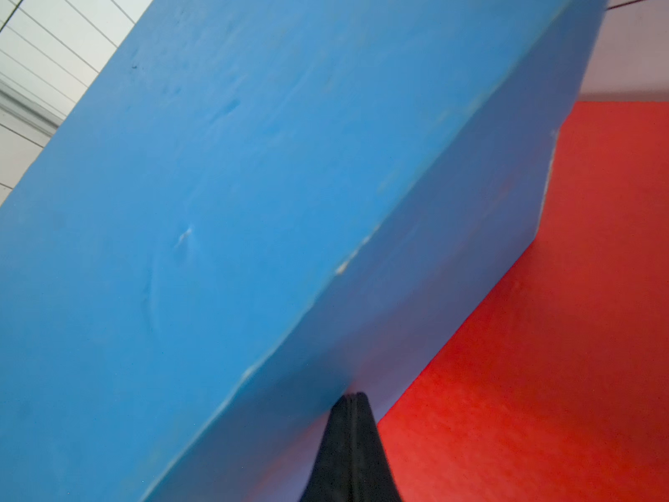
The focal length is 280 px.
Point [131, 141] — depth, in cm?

11.2 cm.

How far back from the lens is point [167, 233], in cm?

7.9 cm.

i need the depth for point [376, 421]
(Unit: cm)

14.7 cm.

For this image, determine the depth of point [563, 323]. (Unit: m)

0.124 m.

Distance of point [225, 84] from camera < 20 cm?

Yes.

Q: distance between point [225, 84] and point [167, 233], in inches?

1.8 in.

